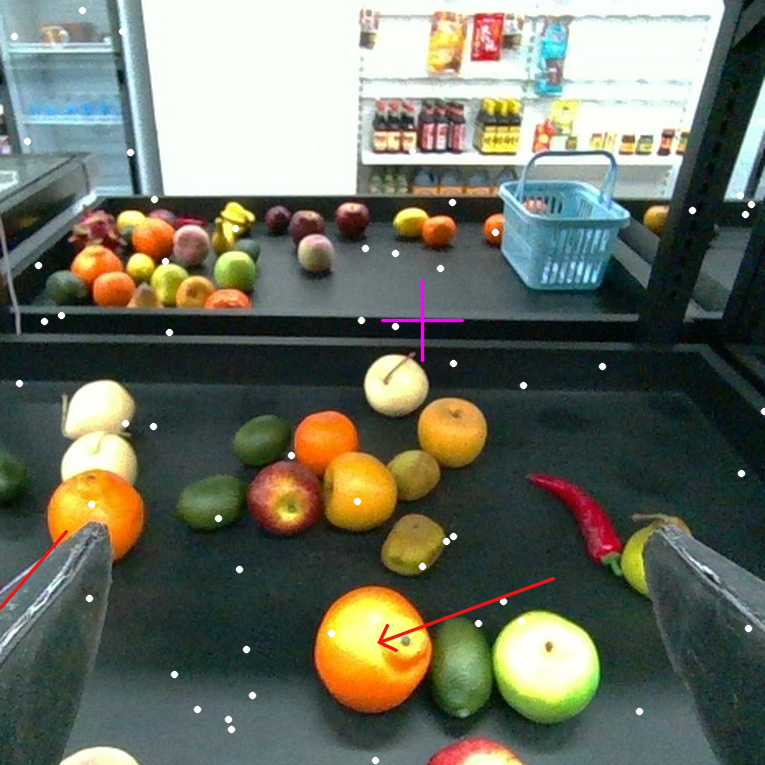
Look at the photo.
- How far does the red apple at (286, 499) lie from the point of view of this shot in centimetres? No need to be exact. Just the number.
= 69
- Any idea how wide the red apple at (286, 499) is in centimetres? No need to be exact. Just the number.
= 8
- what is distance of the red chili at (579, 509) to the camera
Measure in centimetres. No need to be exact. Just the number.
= 73
